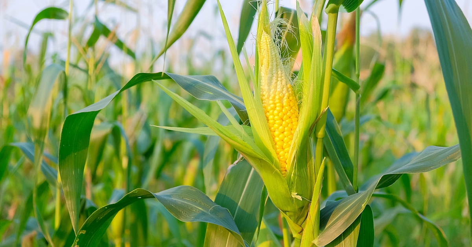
What is the depth value of the corn cob?
0.439 meters.
What's the depth of the spot at pixel (x=189, y=196) in this frame?
0.540 meters.
Who's closer to the camera, the spot at pixel (x=348, y=179) or the spot at pixel (x=299, y=166)?
The spot at pixel (x=299, y=166).
